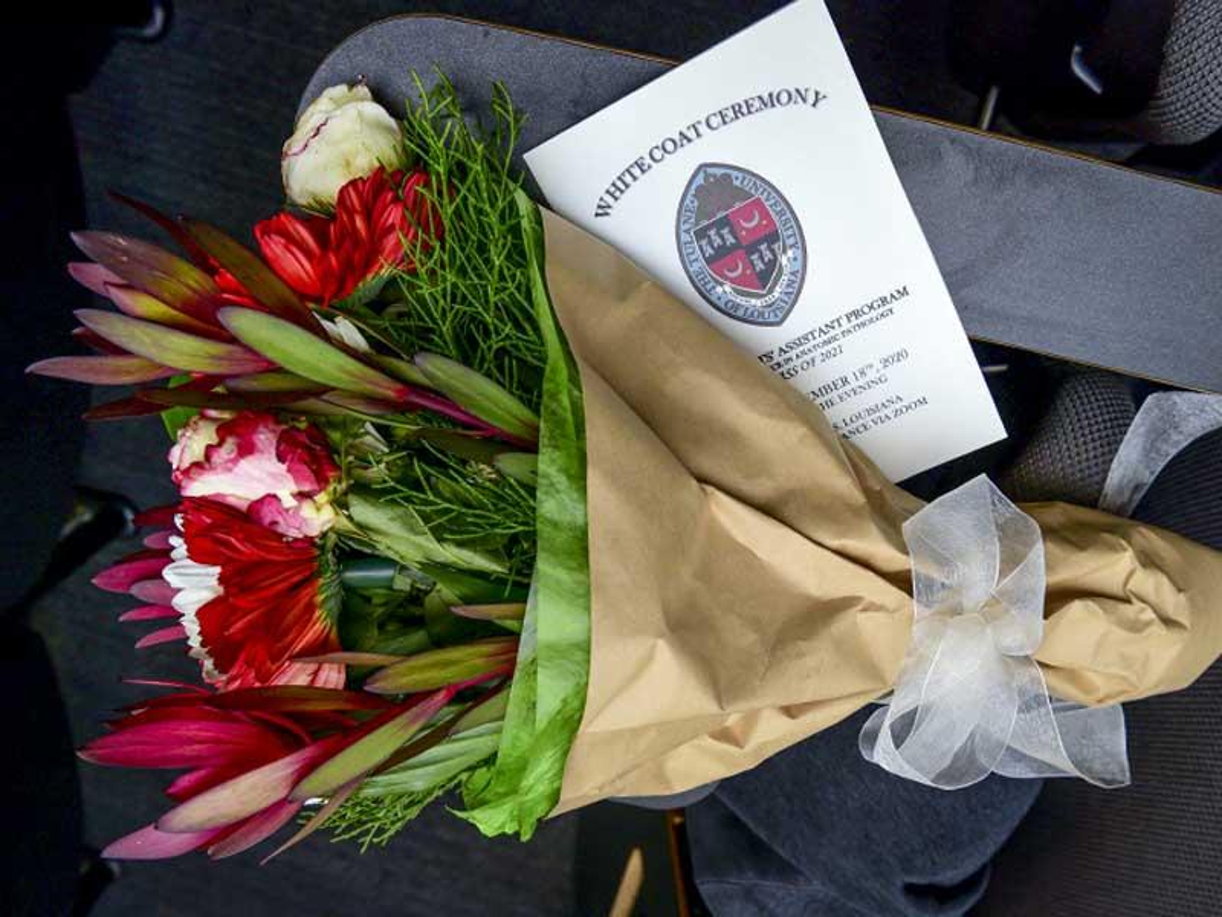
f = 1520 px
Query: Width of the university seal emblem greater than 4 cm?
Result: yes
Query: The university seal emblem is how far from the camera (cm)? Leave out the unit.
Result: 68.6
Query: Figure out the length of the university seal emblem. Report lengths in cm. Leave out the unit.
Result: 8.0
Query: What is the distance between the camera and the white and pink carnation (cm)? Leave out the unit.
Result: 58.6
Query: depth from camera for the green leaf at x=550, y=599
Report lengths in cm. Leave out the unit.
Result: 57.6
Query: Give me a length estimate for the white rose. Report lengths in cm. Leave out the unit.
Result: 5.7
